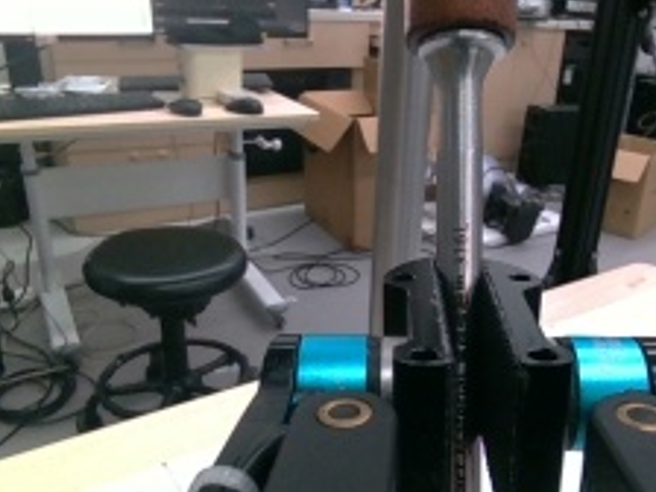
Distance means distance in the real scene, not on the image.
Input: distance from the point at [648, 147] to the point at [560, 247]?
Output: roughly 1.474 metres
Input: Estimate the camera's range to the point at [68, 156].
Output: roughly 1.968 metres
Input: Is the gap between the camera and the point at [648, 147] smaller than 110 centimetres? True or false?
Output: false
